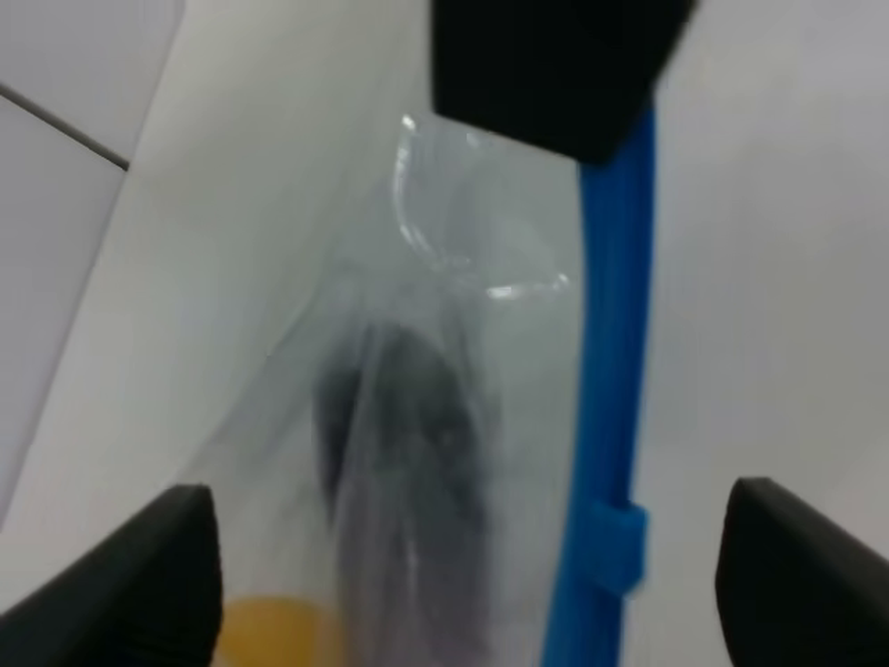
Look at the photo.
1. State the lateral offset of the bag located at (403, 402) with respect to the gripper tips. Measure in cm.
Close to 1.7 cm left.
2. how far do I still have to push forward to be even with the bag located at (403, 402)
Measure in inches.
Still 4.5 in.
